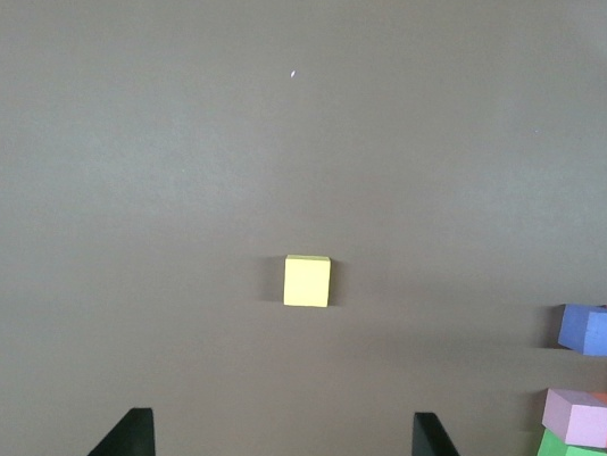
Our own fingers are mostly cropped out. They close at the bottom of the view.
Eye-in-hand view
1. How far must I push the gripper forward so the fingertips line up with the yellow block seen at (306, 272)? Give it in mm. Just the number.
430
